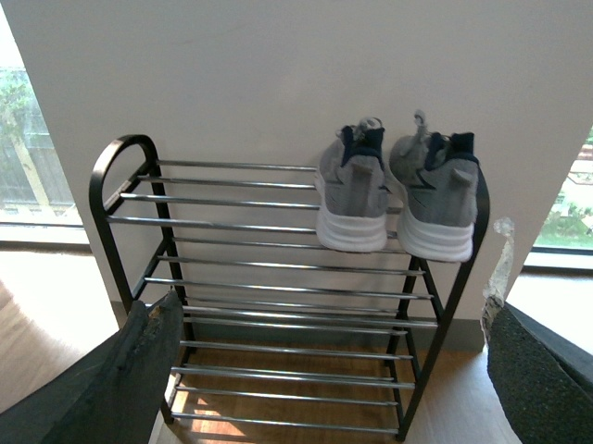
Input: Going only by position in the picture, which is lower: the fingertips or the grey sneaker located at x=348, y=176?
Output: The fingertips.
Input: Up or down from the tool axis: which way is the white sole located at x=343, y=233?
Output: Down.
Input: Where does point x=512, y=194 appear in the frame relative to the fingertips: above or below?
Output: Above.
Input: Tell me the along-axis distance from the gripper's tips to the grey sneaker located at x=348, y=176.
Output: 26.8 centimeters.
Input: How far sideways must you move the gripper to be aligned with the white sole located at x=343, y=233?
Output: Right 4.0 centimeters.
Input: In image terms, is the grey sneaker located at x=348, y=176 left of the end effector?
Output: No.
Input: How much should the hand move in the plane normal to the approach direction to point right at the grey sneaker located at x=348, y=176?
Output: Right 4.4 centimeters; down 7.1 centimeters.
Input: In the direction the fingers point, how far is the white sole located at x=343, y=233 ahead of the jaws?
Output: 24.8 centimeters.
